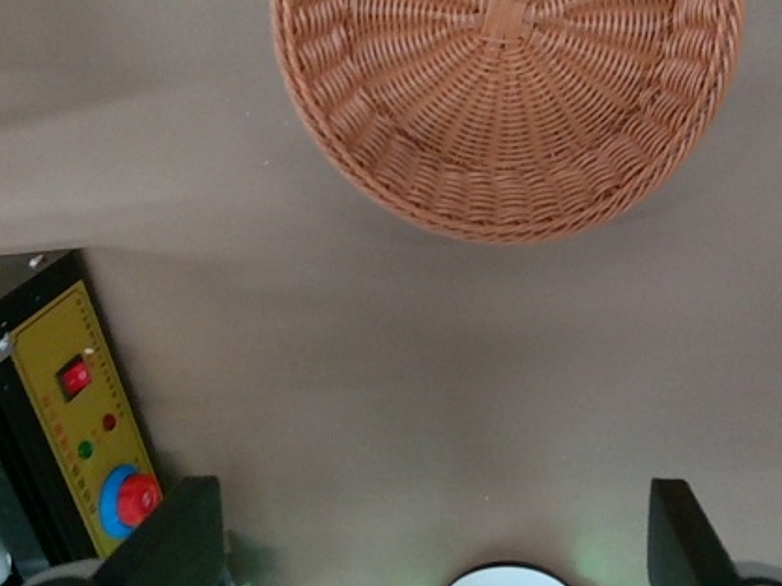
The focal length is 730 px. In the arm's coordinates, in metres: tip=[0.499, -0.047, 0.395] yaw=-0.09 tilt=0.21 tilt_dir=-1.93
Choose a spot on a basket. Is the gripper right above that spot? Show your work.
Basket: pixel (509, 4)
Spot straight below the gripper: (505, 135)
Offset right in the image ≈ 0.004 m
Offset up in the image ≈ 0.089 m
Image right, in the arm's axes = (cos(yaw), sin(yaw)) = (cos(-0.09), sin(-0.09)) = (0.996, -0.090)
Image up, in the arm's axes = (-sin(yaw), cos(yaw)) = (0.090, 0.996)
Move = offset right × image right + offset up × image up = 0.004 × (0.996, -0.090) + 0.089 × (0.090, 0.996) = (0.012, 0.088) m
Target = tip + move = (0.499, -0.047) + (0.012, 0.088) = (0.511, 0.041) m
Distance to move = √(0.012² + 0.088²) = 0.089 m
Lined up (within 0.02 m)? 0.089 ≥ 0.02, so no
